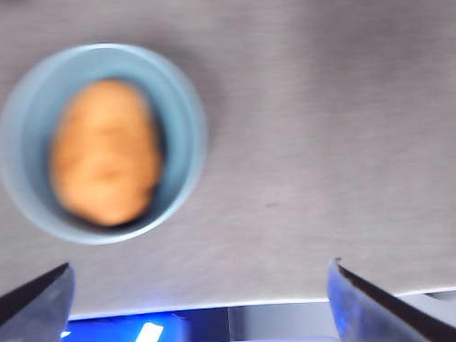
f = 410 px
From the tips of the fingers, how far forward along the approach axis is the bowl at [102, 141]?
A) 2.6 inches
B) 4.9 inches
B
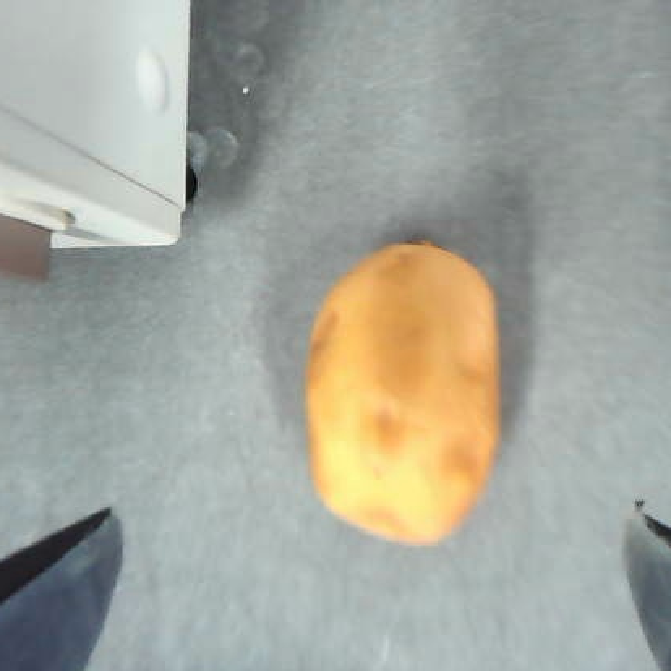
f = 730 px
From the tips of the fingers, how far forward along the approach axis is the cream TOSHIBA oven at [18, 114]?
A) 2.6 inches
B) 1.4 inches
A
